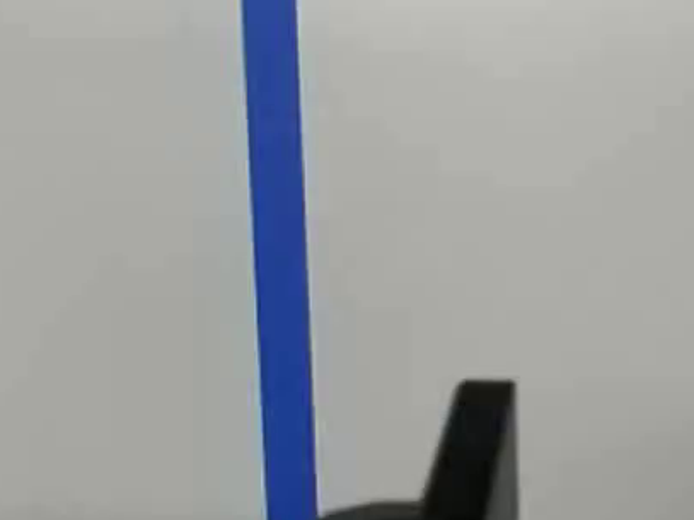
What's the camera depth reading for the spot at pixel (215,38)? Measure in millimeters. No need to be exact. 527 mm.
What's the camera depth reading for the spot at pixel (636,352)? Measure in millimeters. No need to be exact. 476 mm.
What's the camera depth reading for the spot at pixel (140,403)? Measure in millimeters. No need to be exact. 570 mm.
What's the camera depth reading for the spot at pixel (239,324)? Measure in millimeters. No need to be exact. 544 mm.
